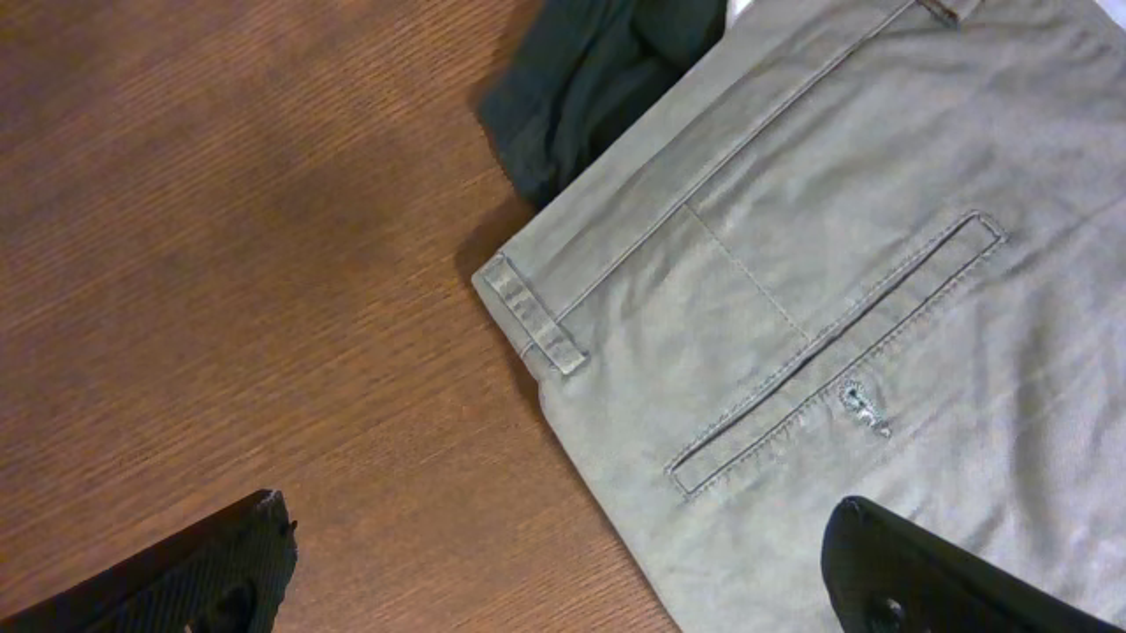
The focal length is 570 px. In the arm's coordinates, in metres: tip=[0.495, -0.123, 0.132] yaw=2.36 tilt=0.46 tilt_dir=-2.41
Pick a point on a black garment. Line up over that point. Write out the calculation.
Black garment: at (607, 51)
Where the gripper would land: (550, 415)
Gap right in the picture ≈ 0.022 m
Gap up in the picture ≈ 0.141 m
Picture right, in the arm's axes = (cos(yaw), sin(yaw)) = (cos(2.36), sin(2.36)) = (-0.710, 0.704)
Picture up, in the arm's axes = (-sin(yaw), cos(yaw)) = (-0.704, -0.710)
Move = gap right × picture right + gap up × picture up = 0.022 × (-0.710, 0.704) + 0.141 × (-0.704, -0.710) = (-0.115, -0.085) m
Target = tip + move = (0.495, -0.123) + (-0.115, -0.085) = (0.380, -0.208) m
Length of the move = √((-0.115)² + (-0.085)²) = 0.143 m
Lined up already (within 0.02 m)? 0.143 ≥ 0.02, so no
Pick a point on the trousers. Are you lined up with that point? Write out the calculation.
Trousers: at (806, 299)
Where the gripper would land: (550, 415)
Gap right in the picture ≈ 0.091 m
Gap up in the picture ≈ 0.043 m
Picture right, in the arm's axes = (cos(yaw), sin(yaw)) = (cos(2.36), sin(2.36)) = (-0.710, 0.704)
Picture up, in the arm's axes = (-sin(yaw), cos(yaw)) = (-0.704, -0.710)
Move = gap right × picture right + gap up × picture up = 0.091 × (-0.710, 0.704) + 0.043 × (-0.704, -0.710) = (-0.095, 0.034) m
Target = tip + move = (0.495, -0.123) + (-0.095, 0.034) = (0.400, -0.089) m
Length of the move = √((-0.095)² + 0.034²) = 0.101 m
Lined up (within 0.02 m)? 0.101 ≥ 0.02, so no
